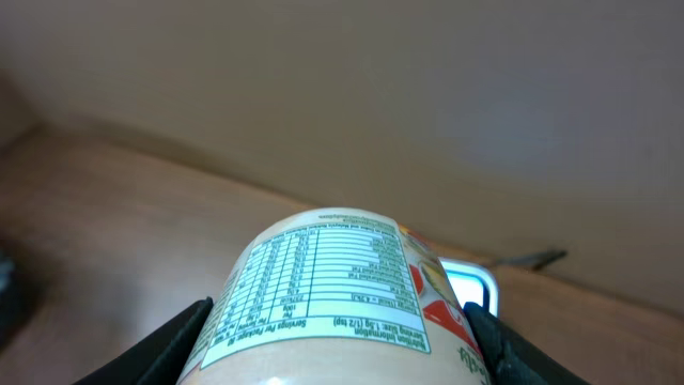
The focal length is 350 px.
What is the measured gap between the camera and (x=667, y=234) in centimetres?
31.2

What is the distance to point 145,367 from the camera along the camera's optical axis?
60 mm

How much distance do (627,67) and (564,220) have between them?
0.167m

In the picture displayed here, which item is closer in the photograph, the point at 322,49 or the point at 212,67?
the point at 322,49

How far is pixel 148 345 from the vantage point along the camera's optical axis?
66 mm

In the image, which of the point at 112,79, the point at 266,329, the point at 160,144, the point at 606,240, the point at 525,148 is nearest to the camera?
the point at 266,329

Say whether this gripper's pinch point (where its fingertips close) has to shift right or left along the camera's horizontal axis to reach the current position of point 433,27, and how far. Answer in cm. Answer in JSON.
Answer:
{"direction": "right", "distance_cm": 7.2}

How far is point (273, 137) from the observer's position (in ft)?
1.429

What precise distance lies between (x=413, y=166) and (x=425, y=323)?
0.325 meters

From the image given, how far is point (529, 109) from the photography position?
0.277 metres

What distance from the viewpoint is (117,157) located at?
586 millimetres

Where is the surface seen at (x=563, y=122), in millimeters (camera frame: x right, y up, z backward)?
(179, 55, -274)

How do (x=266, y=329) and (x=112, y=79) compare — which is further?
(x=112, y=79)

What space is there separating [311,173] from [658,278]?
0.398 meters

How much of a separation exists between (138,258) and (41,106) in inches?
16.28

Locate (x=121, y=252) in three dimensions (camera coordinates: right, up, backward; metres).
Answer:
(-0.290, -0.082, -0.460)

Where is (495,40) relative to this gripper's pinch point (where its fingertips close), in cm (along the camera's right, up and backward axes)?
(11.4, 14.5, -15.4)

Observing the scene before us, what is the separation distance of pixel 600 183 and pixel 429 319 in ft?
1.050

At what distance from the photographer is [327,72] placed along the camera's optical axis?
1.081 feet

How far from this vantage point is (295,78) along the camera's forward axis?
13.82 inches

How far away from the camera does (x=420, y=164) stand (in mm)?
369

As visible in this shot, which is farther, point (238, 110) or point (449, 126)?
point (238, 110)

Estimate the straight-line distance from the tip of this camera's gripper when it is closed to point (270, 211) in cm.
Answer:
41.3

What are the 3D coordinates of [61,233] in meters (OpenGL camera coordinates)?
(-0.391, -0.059, -0.484)

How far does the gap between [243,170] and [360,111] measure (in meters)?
0.240

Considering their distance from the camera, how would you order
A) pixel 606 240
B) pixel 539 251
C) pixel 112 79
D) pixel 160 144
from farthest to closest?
pixel 160 144 → pixel 112 79 → pixel 539 251 → pixel 606 240

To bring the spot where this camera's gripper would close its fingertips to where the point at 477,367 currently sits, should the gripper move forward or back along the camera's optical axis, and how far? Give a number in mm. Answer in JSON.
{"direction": "back", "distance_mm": 31}
